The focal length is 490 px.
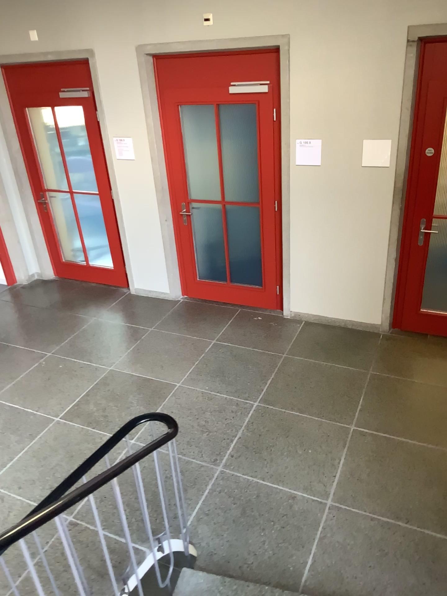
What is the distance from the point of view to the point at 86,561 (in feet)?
8.03

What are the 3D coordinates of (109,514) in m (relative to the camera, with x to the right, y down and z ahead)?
(-0.62, 1.18, 2.66)

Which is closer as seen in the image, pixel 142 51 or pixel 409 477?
pixel 409 477

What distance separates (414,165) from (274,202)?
120cm

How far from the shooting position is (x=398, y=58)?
11.5ft

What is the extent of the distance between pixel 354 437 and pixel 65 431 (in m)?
2.09

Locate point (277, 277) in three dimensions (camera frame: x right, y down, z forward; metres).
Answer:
(0.51, -0.19, 4.80)

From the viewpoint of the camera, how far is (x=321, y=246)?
4438mm

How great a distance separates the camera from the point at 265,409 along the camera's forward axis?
12.2ft

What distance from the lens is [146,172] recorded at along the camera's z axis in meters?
4.83

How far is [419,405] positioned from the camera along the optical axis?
364 centimetres

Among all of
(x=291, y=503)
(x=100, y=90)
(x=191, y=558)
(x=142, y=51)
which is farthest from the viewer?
(x=100, y=90)

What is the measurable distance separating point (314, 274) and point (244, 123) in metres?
1.49

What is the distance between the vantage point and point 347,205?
13.7ft

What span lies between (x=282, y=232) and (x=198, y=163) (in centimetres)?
105

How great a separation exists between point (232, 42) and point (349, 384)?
2.87 meters

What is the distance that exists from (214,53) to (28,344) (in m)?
3.14

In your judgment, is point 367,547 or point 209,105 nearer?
point 367,547

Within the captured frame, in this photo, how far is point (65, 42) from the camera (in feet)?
14.9

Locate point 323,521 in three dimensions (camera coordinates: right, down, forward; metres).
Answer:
(0.57, 1.30, 2.85)

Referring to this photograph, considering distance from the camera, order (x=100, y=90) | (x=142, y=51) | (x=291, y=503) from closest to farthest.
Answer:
(x=291, y=503) < (x=142, y=51) < (x=100, y=90)

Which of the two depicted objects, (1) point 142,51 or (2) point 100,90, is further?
(2) point 100,90

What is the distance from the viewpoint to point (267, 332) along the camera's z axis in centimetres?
468
